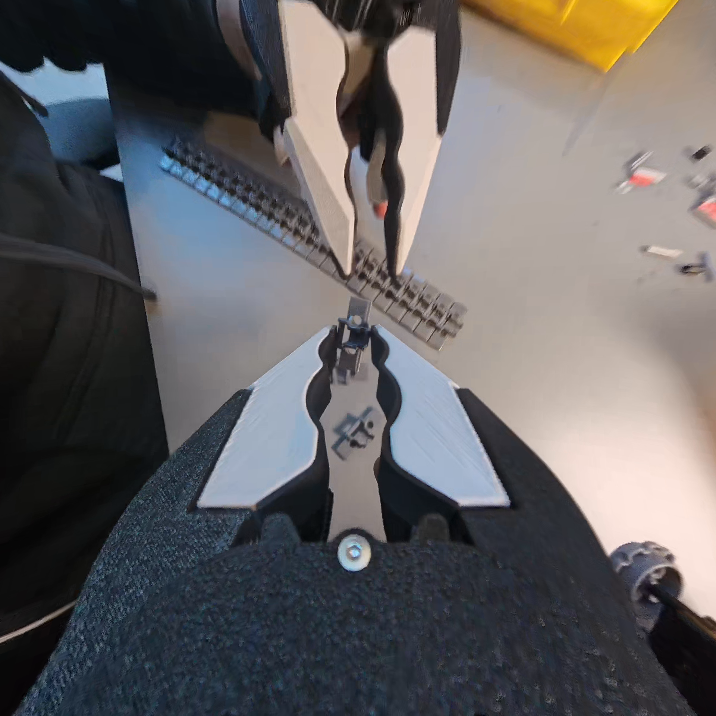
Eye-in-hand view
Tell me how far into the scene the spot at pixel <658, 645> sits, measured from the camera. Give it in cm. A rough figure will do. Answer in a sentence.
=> The distance from the camera to the spot at pixel <658, 645> is 14cm.
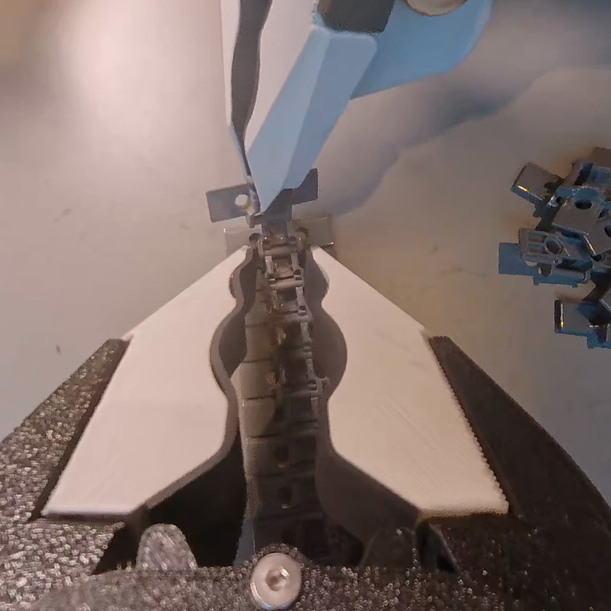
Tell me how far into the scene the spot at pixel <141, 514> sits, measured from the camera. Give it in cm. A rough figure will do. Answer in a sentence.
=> The distance from the camera to the spot at pixel <141, 514> is 6cm.
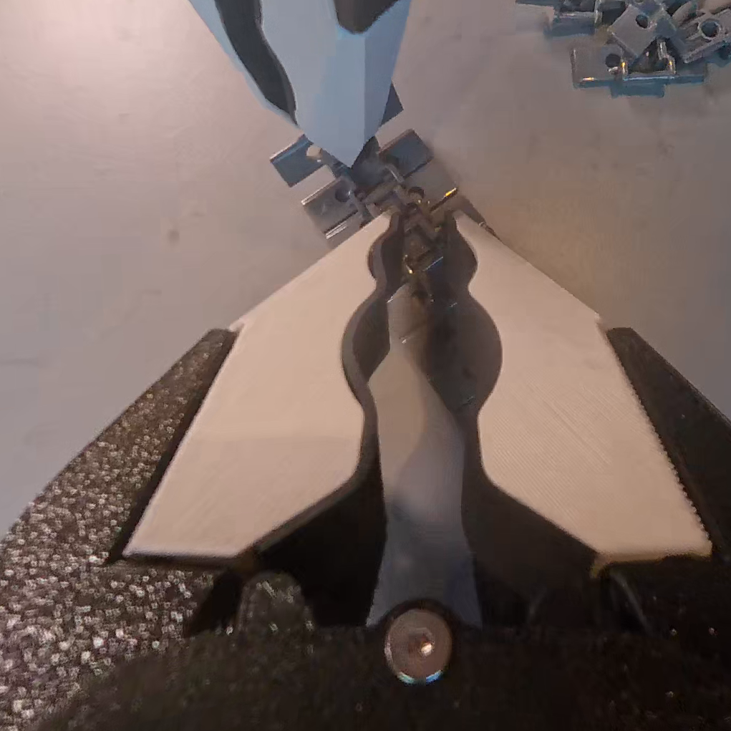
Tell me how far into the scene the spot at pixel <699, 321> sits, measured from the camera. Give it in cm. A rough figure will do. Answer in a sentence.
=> The distance from the camera to the spot at pixel <699, 321> is 15cm.
